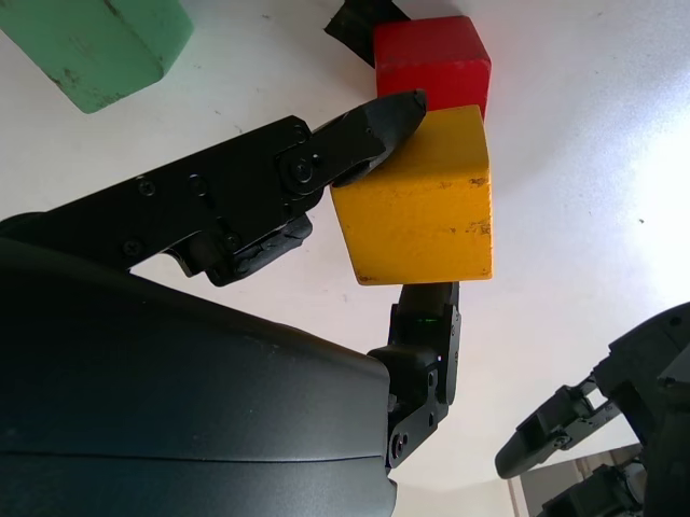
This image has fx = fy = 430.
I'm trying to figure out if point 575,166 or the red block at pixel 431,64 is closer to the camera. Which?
red block at pixel 431,64
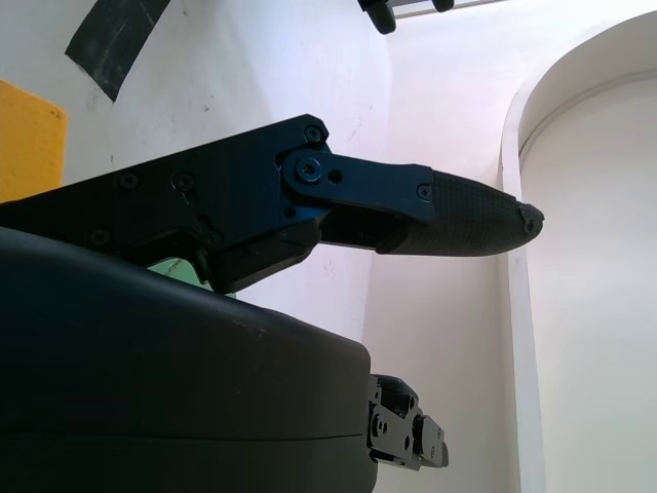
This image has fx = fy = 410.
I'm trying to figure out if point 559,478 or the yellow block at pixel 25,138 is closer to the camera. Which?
yellow block at pixel 25,138
